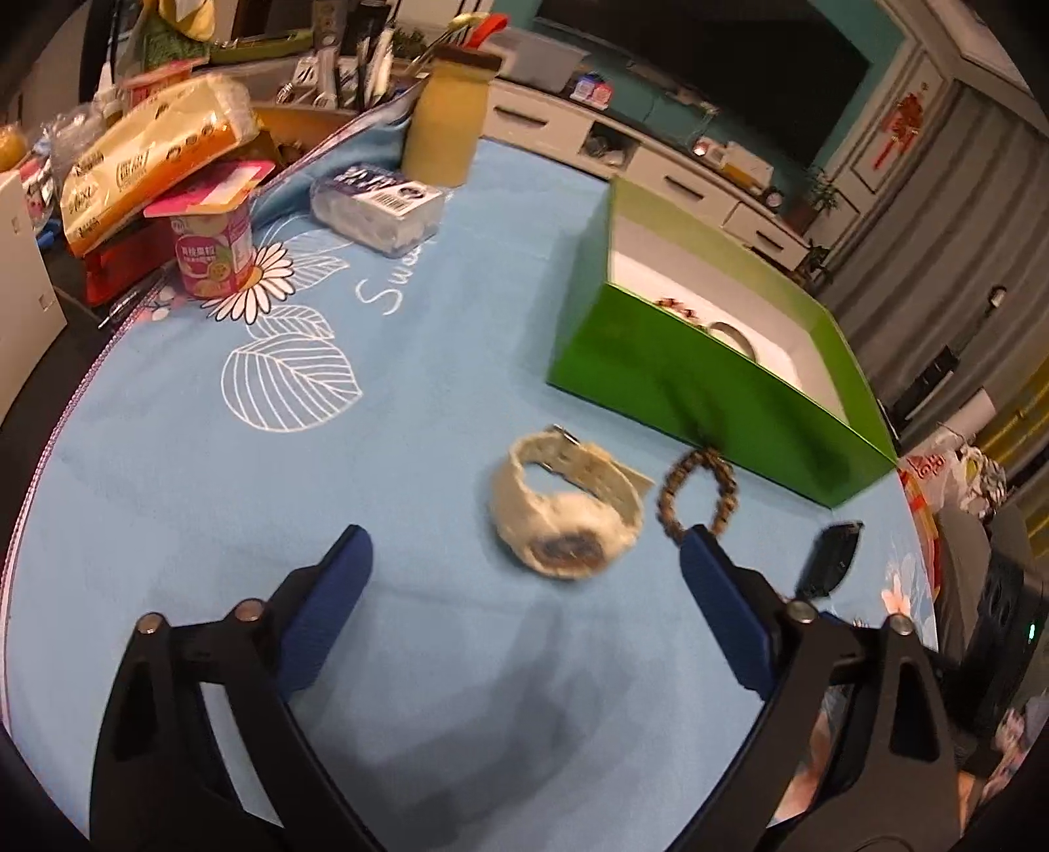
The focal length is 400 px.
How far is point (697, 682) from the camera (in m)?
0.151
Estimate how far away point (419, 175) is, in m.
0.319
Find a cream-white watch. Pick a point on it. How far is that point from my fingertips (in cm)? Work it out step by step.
Where the fingertips would meet: pixel (523, 520), depth: about 13.1 cm
Cream-white watch: pixel (570, 533), depth: about 13.9 cm
Ahead = object depth - fingertip depth = 13.9 - 13.1 = 0.8 cm
Right of the fingertips: about 1.6 cm
Down from the fingertips: about 0.7 cm
Distance = sqrt(ahead^2 + right^2 + down^2) = sqrt(0.8^2 + 1.6^2 + 0.7^2) = 1.9 cm
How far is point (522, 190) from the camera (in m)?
0.379
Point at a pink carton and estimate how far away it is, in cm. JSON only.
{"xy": [223, 217], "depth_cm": 14.4}
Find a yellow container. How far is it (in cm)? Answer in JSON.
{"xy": [453, 101], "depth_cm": 26.6}
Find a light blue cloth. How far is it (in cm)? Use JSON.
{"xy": [486, 705], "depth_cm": 12.3}
